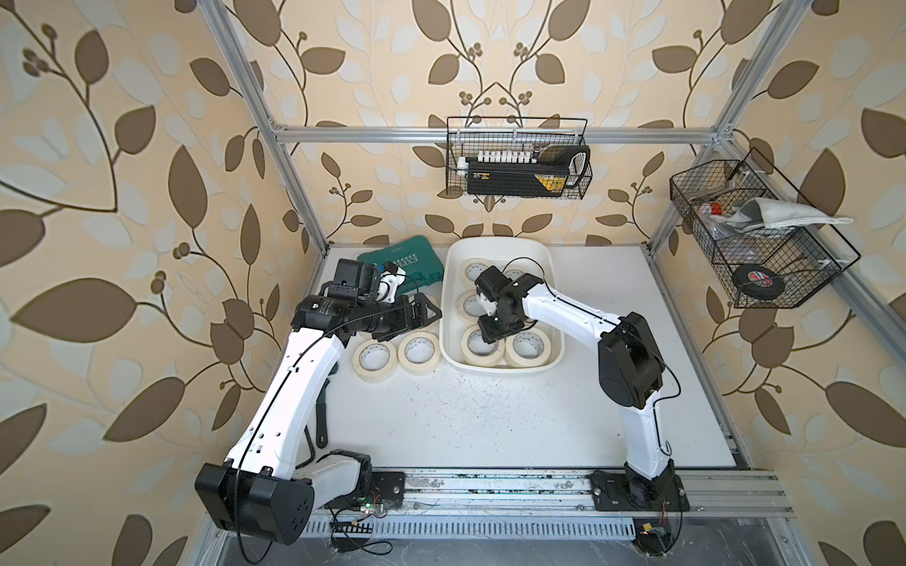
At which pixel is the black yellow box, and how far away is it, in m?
(558, 170), 0.849 m
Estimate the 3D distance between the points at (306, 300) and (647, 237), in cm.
116.8
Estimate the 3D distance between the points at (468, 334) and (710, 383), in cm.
68.7
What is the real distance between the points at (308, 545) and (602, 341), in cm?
70.4
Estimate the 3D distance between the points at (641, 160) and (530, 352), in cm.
64.9
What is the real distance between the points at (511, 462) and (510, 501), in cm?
7.6
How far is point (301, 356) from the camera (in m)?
0.459
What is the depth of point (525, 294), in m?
0.667
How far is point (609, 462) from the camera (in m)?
0.798
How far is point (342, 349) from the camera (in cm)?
50.4
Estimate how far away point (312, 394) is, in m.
0.454
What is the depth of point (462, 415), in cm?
86.4
